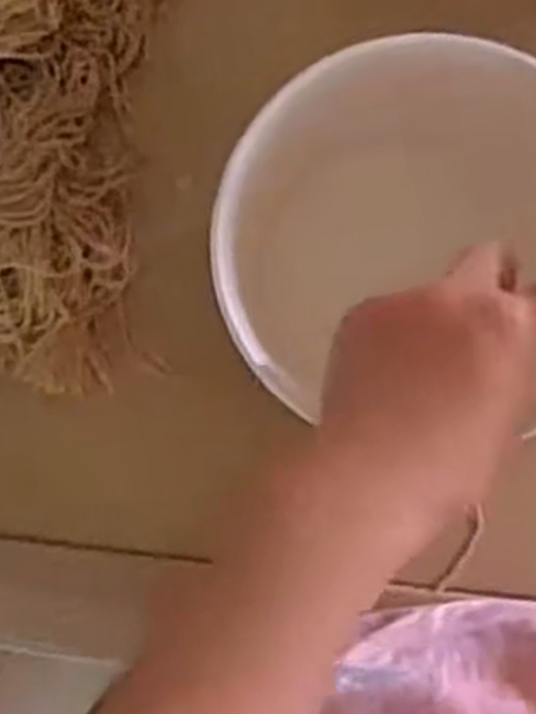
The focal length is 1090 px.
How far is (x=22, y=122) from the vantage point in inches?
20.40

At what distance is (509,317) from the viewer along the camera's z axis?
382mm

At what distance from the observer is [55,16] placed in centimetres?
51.0

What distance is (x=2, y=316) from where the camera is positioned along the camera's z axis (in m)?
0.548

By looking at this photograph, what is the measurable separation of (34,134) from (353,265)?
16.9 centimetres

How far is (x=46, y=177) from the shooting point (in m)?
0.526

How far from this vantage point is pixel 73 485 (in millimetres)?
555

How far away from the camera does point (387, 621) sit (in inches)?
21.36

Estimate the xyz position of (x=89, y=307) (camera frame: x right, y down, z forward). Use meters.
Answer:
(-0.091, -0.025, 0.547)

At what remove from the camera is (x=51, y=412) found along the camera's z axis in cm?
55.3

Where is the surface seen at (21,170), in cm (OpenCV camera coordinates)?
(-12.1, -9.2, 52.1)

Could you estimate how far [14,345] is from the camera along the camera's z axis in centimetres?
55.2

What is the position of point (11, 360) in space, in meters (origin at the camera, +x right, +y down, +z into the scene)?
(-0.132, 0.001, 0.553)
